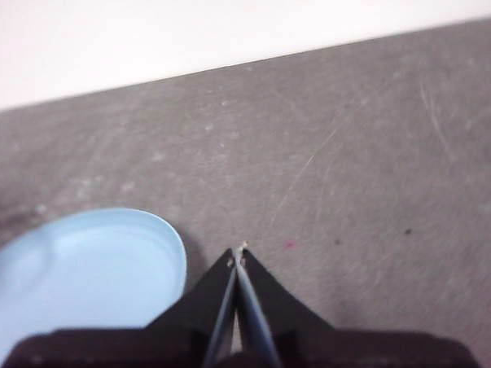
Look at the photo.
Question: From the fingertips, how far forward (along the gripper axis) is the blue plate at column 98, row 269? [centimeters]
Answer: 15.6 cm

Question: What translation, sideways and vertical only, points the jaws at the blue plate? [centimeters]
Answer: left 11.9 cm; down 10.9 cm

